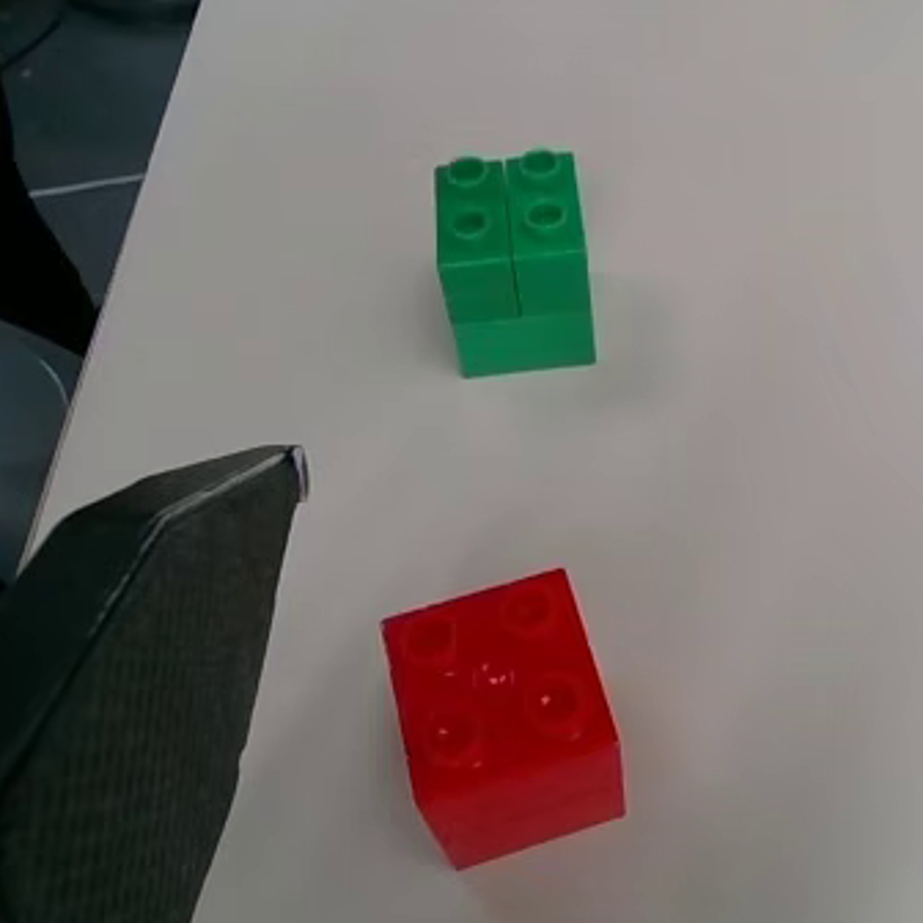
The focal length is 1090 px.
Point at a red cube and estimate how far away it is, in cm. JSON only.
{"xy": [506, 723], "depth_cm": 15.5}
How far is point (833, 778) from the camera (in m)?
0.18
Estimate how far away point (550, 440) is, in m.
0.23
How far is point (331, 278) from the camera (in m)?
0.26
